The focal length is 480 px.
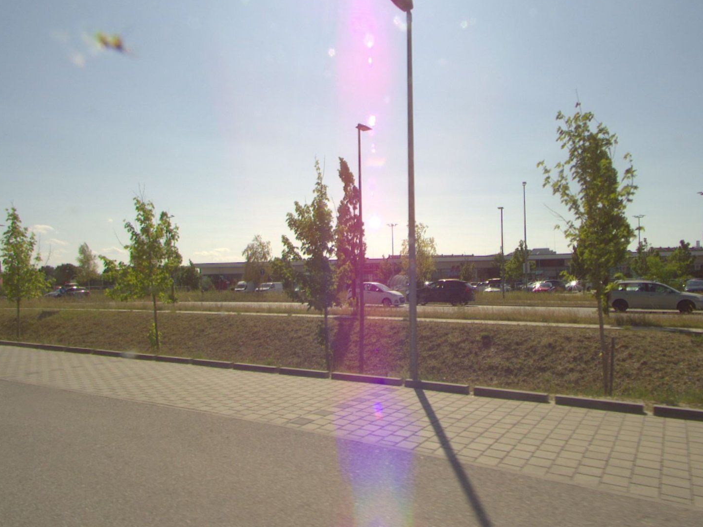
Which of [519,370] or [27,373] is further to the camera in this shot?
[519,370]

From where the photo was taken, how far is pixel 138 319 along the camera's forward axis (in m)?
22.5

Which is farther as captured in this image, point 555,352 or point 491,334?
point 491,334

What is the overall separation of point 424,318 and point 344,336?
4481mm

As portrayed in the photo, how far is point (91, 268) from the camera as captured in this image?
6016cm

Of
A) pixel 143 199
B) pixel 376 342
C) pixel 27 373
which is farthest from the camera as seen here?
pixel 143 199

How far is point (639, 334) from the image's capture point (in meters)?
12.4

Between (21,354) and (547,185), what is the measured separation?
12352 millimetres

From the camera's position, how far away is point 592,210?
10052mm

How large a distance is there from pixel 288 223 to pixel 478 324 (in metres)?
6.88

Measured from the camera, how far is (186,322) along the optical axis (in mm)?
21142

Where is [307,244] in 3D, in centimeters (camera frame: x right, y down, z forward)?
(-125, -52, 1380)

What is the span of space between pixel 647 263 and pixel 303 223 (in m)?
36.3

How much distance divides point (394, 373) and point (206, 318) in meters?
10.2

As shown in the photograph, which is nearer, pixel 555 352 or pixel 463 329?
pixel 555 352

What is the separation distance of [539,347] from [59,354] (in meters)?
12.1

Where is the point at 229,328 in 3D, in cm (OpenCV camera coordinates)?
(-494, 256, 1964)

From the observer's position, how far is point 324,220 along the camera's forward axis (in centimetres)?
1318

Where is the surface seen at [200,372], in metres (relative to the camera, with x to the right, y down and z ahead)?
(-2.71, 1.89, 8.72)

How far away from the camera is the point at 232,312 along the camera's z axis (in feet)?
80.2

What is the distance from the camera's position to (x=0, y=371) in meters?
9.01

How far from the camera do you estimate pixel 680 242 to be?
180ft

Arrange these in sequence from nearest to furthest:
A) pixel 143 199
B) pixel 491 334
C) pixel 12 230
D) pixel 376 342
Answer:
pixel 491 334, pixel 376 342, pixel 143 199, pixel 12 230
